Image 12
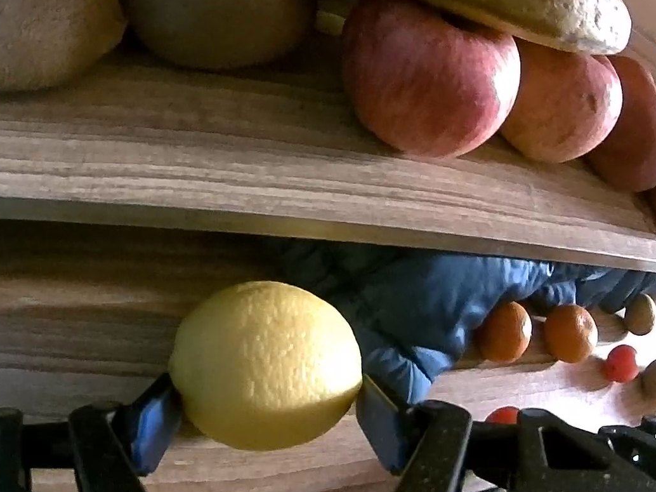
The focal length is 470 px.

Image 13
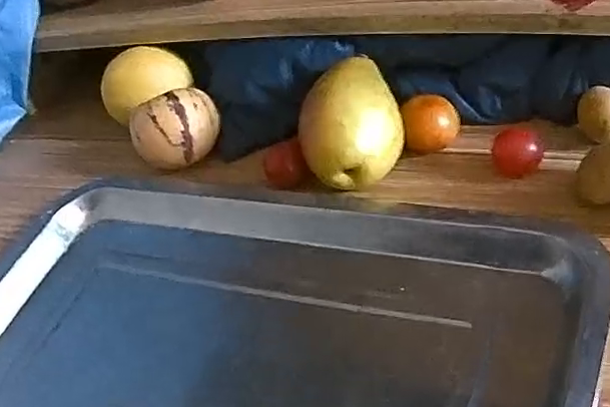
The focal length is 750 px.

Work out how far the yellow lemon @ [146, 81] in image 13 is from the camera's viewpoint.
428mm

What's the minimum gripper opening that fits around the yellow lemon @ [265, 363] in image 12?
50mm

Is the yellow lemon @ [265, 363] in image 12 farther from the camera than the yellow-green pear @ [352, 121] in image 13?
no

